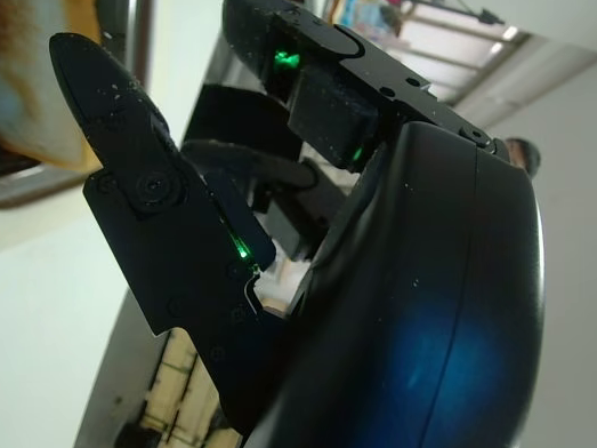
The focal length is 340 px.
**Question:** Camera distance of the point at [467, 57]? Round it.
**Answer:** About 3.8 metres.

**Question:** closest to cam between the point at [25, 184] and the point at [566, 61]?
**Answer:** The point at [25, 184].

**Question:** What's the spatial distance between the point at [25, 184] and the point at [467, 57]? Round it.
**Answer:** About 4.6 metres.

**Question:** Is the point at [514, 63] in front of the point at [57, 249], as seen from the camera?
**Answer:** Nope.

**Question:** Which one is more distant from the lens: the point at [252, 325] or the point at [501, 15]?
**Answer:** The point at [501, 15].

